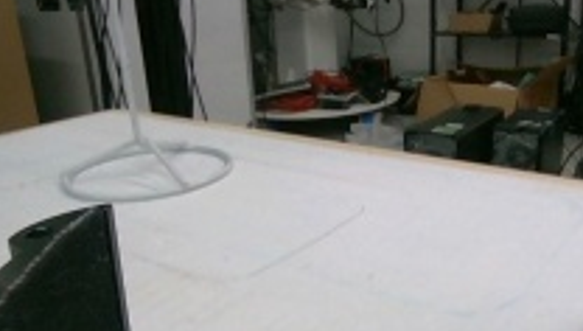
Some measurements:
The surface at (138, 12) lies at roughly 1.41 m from the camera.
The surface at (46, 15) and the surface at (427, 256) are 2.26 m apart.
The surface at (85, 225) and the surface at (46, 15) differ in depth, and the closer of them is the surface at (85, 225).
